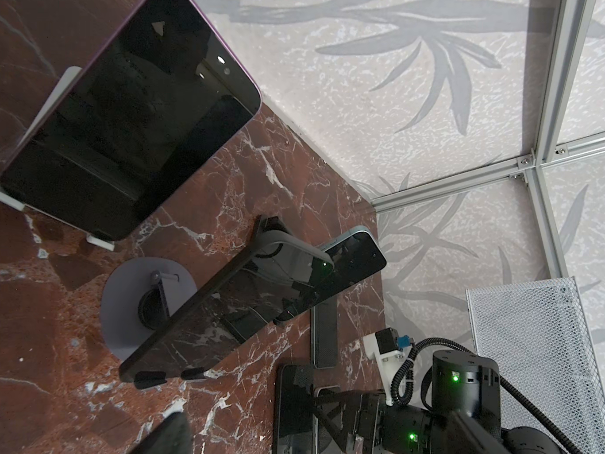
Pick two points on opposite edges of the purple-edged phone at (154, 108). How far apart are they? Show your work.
Physical span ≈ 14.4 cm
Edge pixels: (60, 219), (217, 35)
Apparent span = √((217 − 60)² + (219 − 35)²) = 242 px
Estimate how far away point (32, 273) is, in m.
0.190
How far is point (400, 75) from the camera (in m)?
0.465
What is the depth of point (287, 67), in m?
0.438
